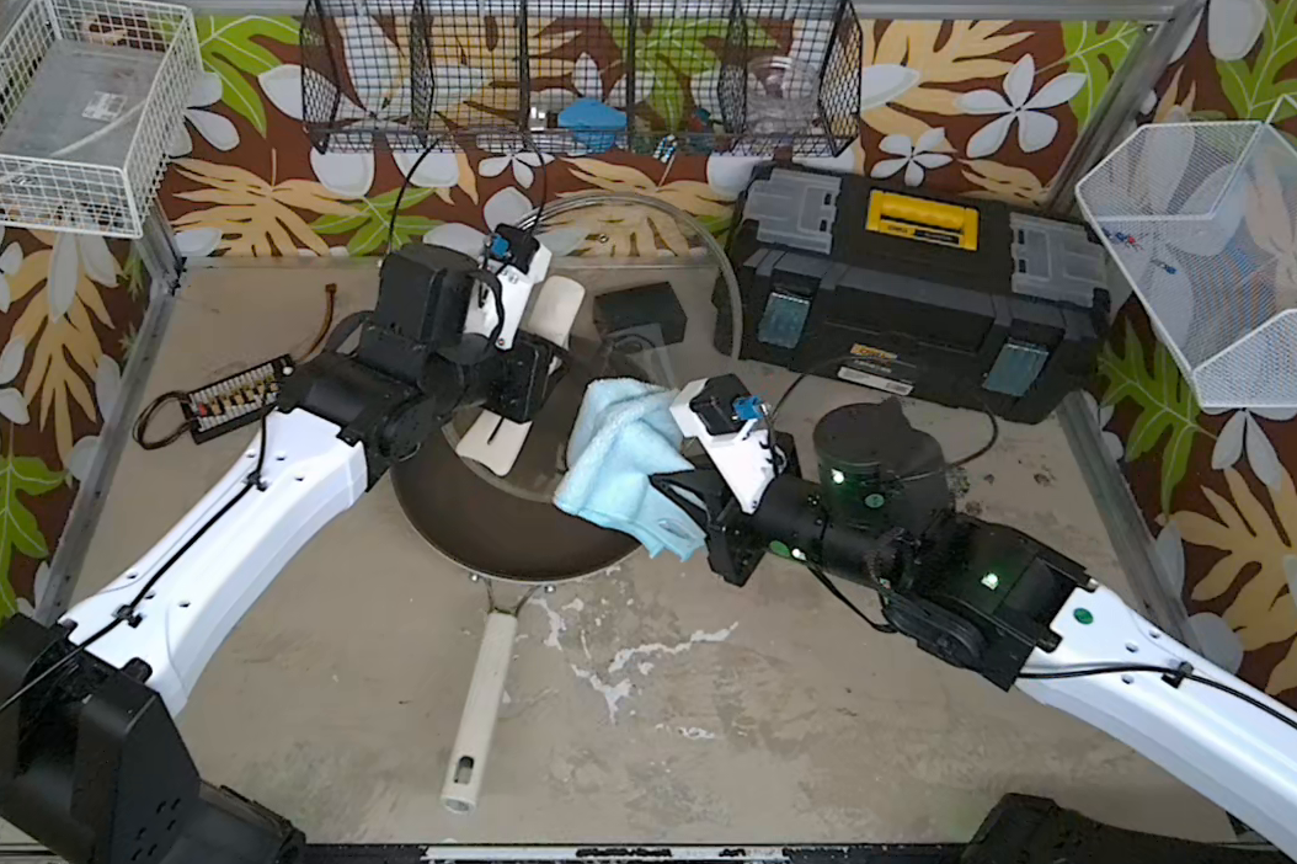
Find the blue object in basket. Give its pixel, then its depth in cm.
(596, 124), 96.6 cm
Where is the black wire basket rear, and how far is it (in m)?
(639, 54), 0.996 m
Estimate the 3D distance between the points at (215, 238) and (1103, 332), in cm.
109.4
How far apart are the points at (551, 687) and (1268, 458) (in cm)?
71.3
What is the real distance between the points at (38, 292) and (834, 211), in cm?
88.6
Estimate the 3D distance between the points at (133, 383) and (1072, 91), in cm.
121.1
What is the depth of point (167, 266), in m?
1.249
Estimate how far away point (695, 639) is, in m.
0.903
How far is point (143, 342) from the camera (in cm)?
121.4
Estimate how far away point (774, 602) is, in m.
0.933
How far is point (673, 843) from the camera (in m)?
0.789
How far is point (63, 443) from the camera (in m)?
1.025
